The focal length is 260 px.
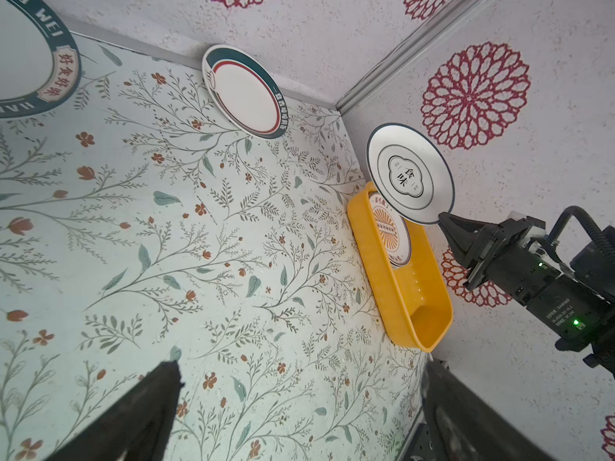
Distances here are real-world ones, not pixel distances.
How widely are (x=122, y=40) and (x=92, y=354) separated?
393mm

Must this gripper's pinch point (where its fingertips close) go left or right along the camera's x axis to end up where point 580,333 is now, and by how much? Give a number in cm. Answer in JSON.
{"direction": "right", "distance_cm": 29.5}

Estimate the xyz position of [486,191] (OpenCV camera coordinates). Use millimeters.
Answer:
(415, -86, 608)

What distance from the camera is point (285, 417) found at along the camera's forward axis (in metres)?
0.346

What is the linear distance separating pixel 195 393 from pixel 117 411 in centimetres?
25.8

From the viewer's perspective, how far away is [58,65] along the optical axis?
10.86 inches

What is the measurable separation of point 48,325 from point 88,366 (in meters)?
0.048

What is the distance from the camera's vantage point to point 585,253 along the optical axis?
0.290m

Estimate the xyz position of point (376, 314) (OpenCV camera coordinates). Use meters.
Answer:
(0.148, 0.171, 0.562)

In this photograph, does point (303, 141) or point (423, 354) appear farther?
point (423, 354)

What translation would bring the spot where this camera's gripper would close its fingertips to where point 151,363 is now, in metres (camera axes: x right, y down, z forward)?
(-0.159, 0.079, 0.168)

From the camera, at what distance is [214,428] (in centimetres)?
28.5

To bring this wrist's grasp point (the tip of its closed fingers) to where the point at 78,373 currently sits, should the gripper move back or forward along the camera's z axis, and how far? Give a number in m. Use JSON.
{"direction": "forward", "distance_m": 0.129}

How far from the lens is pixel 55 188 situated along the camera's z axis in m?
0.251

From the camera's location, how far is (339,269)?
522 millimetres

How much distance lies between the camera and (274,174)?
1.567 ft

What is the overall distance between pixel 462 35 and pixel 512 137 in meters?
0.247

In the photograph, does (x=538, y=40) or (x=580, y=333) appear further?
(x=538, y=40)

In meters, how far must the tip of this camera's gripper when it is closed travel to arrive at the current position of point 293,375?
0.318

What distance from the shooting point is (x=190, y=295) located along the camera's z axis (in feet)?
1.014

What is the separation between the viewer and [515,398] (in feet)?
2.067

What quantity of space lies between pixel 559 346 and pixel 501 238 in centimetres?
12.7

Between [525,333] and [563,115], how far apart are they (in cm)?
43.4

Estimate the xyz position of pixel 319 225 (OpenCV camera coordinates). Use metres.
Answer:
(0.021, -0.010, 0.520)

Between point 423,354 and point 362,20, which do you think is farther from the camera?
point 423,354

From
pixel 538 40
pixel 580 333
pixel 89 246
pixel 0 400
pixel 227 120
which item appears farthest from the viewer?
pixel 538 40

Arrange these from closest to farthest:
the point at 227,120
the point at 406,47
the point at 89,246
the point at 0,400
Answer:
the point at 0,400 < the point at 89,246 < the point at 227,120 < the point at 406,47
